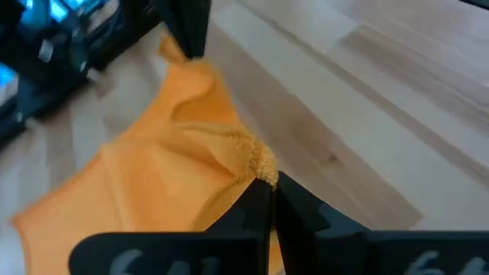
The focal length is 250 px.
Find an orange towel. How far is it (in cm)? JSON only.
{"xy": [163, 179], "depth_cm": 20.2}
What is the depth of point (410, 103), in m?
0.17
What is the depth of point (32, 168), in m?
0.30
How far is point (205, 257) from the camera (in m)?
0.04
